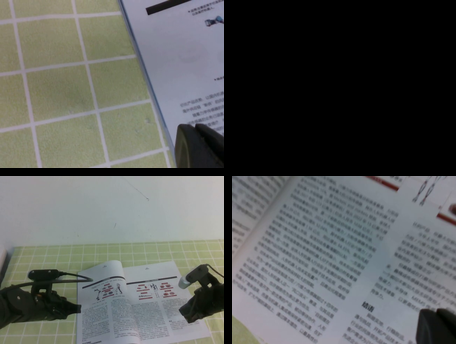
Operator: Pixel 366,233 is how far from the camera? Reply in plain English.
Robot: Estimated at 6 inches.
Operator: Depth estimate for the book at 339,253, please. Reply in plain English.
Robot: Its depth is about 6 inches.
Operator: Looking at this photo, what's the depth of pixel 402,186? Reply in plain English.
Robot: Depth: 6 inches.
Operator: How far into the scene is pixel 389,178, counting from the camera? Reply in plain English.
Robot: 7 inches from the camera.
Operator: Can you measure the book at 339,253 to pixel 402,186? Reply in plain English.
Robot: roughly 3 inches
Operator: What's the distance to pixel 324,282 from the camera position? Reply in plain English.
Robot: About 6 inches.
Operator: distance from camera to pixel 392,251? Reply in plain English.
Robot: About 6 inches from the camera.
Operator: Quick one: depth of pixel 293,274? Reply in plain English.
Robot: 7 inches or so.
